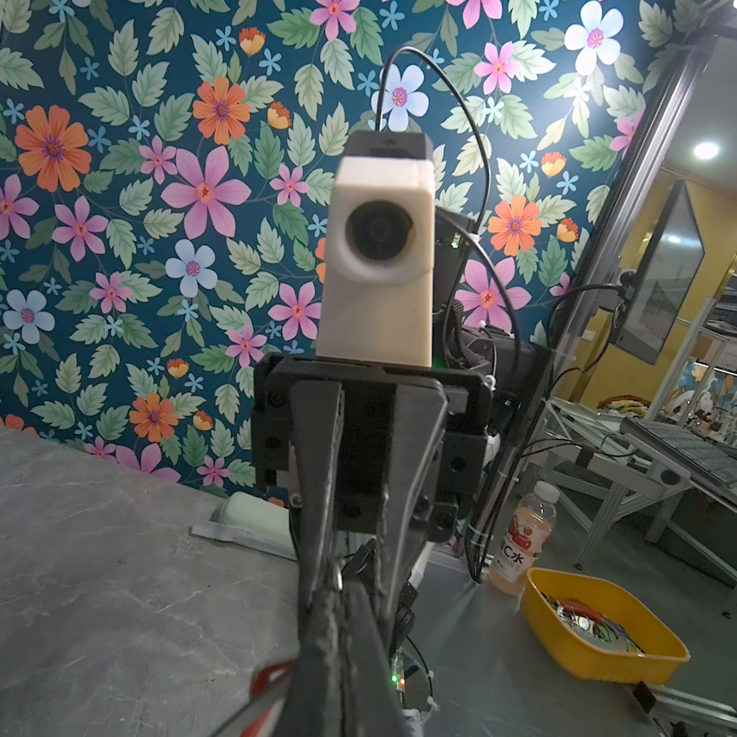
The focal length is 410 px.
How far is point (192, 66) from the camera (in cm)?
63.6
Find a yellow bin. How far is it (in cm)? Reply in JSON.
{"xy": [586, 661], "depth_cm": 60.2}
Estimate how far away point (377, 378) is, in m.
0.17
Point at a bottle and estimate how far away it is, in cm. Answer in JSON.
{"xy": [534, 518], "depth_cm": 71.9}
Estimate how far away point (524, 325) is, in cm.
72.2
